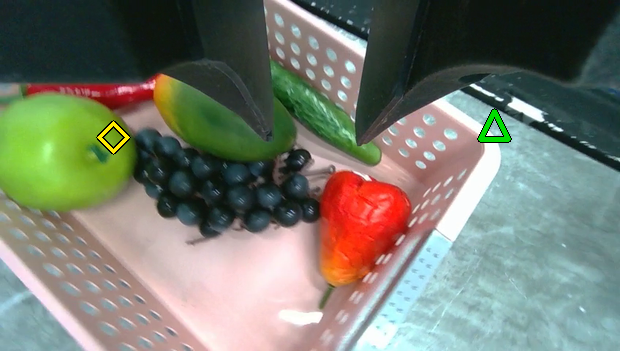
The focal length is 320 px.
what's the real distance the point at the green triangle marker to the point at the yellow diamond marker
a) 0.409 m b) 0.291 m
b
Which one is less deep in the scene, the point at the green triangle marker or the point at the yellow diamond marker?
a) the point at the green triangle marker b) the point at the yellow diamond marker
b
